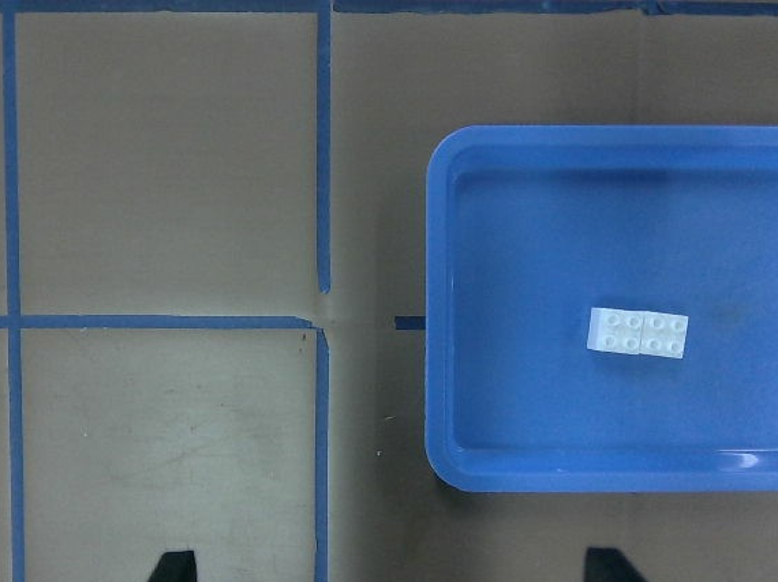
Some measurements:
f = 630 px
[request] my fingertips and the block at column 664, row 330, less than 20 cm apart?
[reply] no
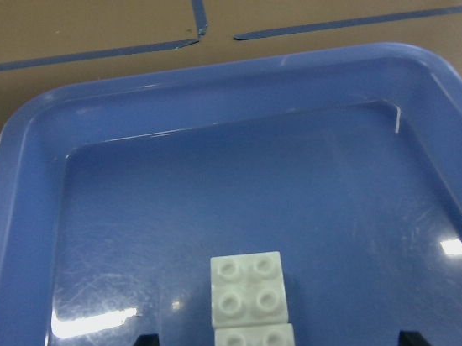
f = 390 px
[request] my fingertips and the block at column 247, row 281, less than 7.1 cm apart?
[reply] yes
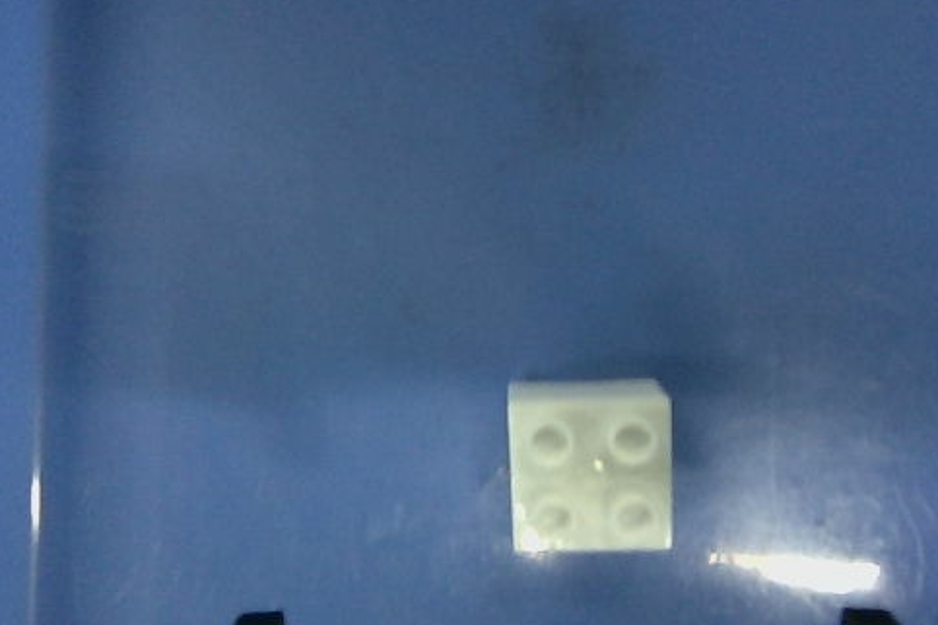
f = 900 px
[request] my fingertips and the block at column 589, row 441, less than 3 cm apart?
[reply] no
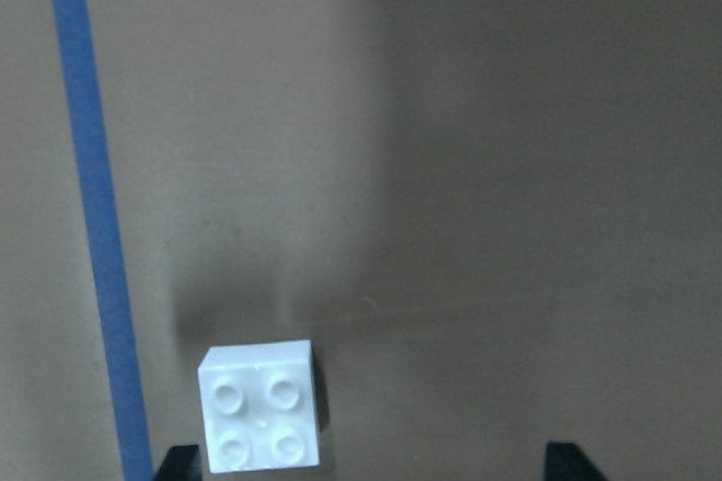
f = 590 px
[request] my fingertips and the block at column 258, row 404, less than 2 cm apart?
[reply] no
